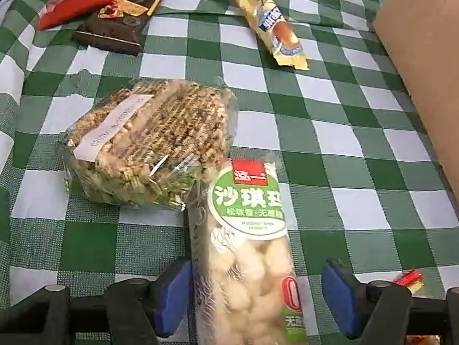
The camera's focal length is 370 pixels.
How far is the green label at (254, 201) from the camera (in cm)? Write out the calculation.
Physical span ≈ 3.2 cm
Endpoints: (211, 210), (280, 197)
Apparent span = √((280 − 211)² + (210 − 197)²) = 70 px
Distance = focal length × physical span ÷ apparent span = 370 × 3.2 ÷ 70 = 16.9 cm
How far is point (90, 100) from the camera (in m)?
0.219
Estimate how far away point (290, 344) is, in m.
0.128
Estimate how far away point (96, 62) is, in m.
0.244
